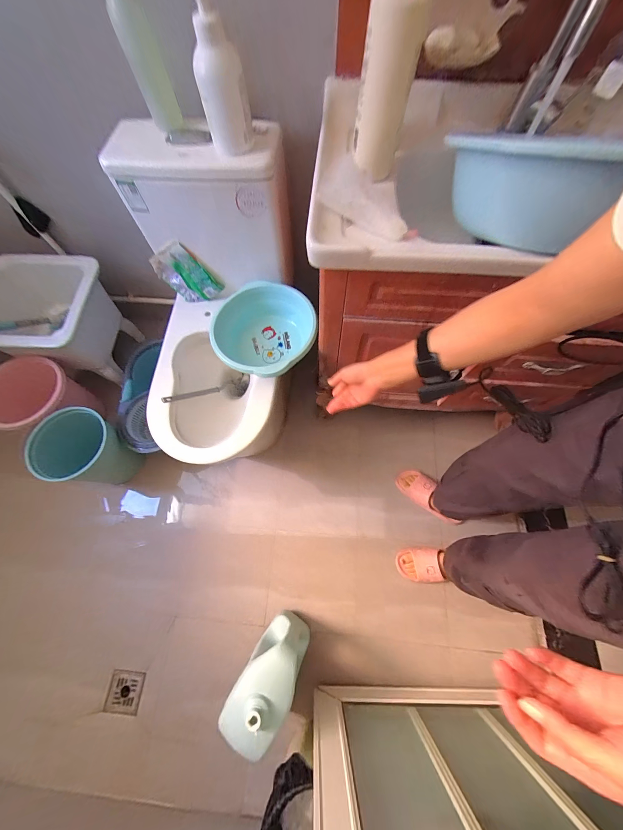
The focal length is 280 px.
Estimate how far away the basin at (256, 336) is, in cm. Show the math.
Edges: (209, 331), (317, 331)
True span ≈ 30.6 cm
Span in pixels = 317 − 209 = 108 px
Depth = focal length × true span ÷ span in pixels = 280 × 30.6 ÷ 108 = 79.3 cm
